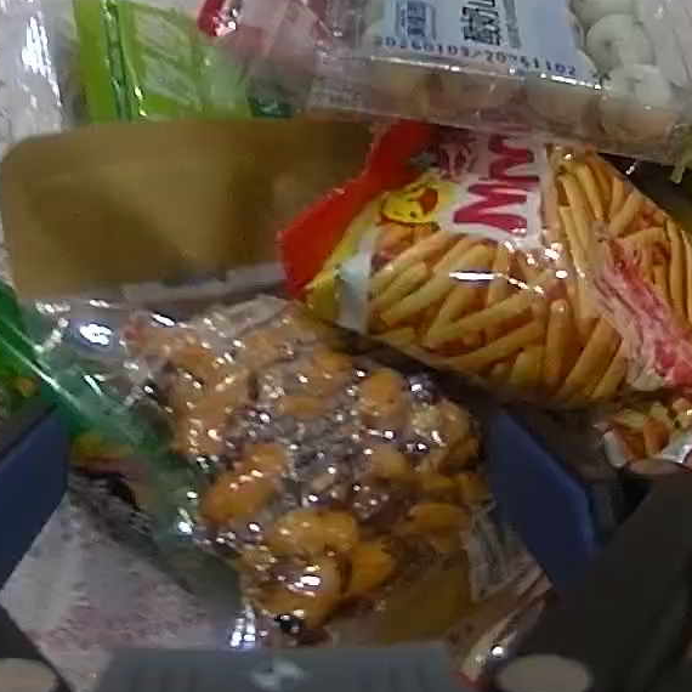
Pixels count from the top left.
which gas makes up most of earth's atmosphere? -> nitrogen
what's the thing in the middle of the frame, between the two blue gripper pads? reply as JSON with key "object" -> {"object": "clear bag of mixed nuts and dried fruit"}
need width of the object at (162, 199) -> 0.031 m.
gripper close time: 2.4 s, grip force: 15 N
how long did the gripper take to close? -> The gripper took 2.4 s to close.
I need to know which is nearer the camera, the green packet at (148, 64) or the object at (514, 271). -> The object at (514, 271).
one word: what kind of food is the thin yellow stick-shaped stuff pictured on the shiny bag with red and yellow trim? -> fries
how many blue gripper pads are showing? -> two blue pads
